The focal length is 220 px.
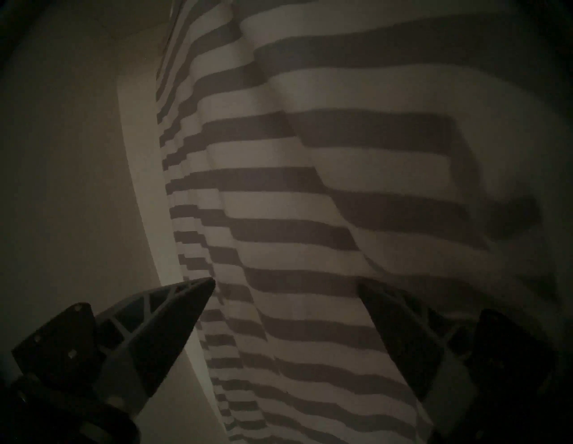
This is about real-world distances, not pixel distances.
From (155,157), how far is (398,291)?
1.314ft

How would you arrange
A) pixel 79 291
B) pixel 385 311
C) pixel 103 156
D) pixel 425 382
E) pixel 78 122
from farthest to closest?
pixel 103 156, pixel 78 122, pixel 79 291, pixel 385 311, pixel 425 382

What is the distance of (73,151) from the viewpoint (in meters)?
0.224

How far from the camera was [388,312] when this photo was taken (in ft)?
0.274

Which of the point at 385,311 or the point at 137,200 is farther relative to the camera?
the point at 137,200

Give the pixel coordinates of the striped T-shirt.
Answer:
[310, 185]

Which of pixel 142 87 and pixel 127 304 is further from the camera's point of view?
pixel 142 87

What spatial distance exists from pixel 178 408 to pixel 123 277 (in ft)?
0.779

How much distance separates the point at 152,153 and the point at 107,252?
0.180 meters

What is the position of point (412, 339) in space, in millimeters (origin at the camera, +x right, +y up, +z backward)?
(45, -42, -69)

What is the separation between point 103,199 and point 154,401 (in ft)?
0.969

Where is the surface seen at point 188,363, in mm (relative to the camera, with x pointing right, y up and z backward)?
(-186, -277, -383)

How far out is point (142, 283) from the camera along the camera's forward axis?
1.057 ft

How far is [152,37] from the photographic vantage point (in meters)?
0.320

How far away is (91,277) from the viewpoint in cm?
22.2

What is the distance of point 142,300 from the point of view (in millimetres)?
76

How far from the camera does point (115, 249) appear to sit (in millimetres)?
280

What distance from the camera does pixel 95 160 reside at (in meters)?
0.268
